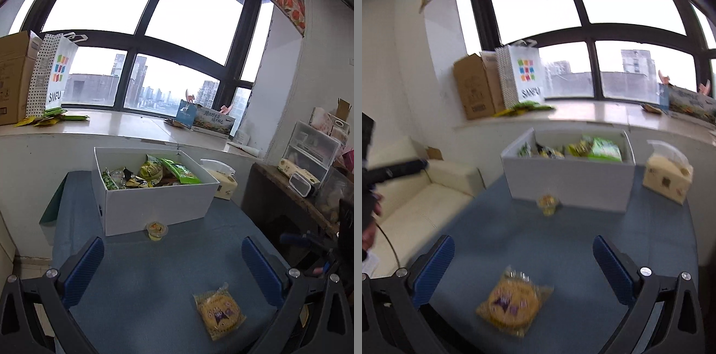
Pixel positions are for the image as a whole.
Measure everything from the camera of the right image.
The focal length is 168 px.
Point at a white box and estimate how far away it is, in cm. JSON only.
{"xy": [568, 179], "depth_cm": 33.0}
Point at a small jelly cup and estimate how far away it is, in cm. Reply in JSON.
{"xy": [547, 204], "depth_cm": 34.8}
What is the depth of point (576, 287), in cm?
21.6
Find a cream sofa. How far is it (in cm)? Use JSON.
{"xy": [424, 201], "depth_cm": 101.6}
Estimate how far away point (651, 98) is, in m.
0.663
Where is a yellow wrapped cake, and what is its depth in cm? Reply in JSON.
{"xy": [515, 301], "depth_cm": 20.1}
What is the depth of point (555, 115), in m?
0.610
